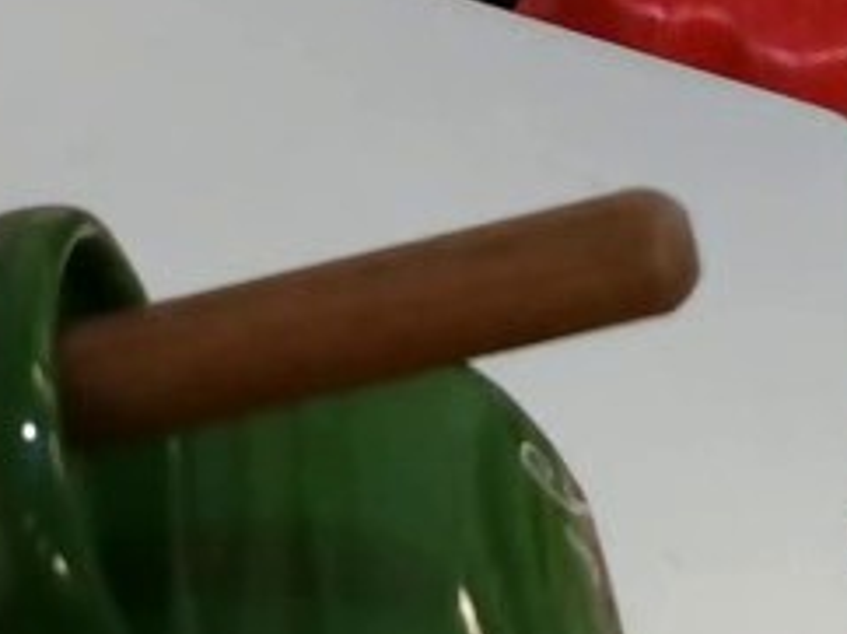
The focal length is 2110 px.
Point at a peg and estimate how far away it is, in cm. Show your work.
Pixel: (369, 320)
Edge pixels: (64, 390), (694, 242)
Apparent span = sqrt((694 - 64)^2 + (390 - 242)^2) = 647 px
Physical span: about 4.5 cm
Depth = focal length * physical span / apparent span = 2110 * 4.5 / 647 = 14.7 cm
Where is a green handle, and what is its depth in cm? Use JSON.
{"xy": [26, 499], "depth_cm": 14.6}
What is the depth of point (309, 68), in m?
0.669
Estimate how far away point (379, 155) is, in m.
0.646
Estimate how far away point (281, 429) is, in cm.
17.8
